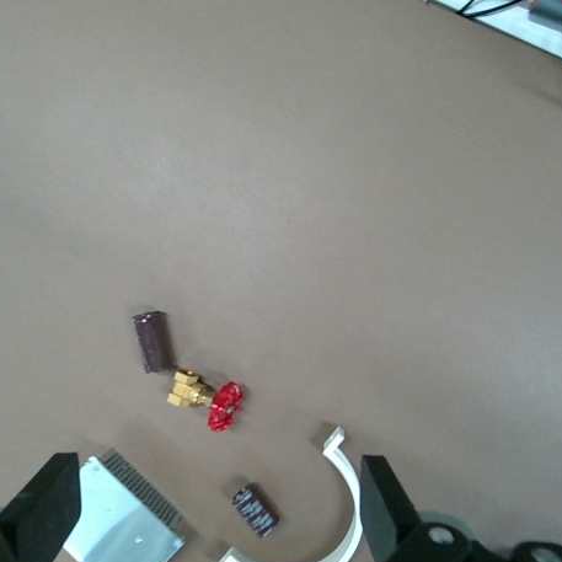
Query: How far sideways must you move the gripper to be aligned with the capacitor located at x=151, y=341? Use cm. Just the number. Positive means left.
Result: +9.1
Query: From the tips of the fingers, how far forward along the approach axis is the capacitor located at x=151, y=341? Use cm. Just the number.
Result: 32.5
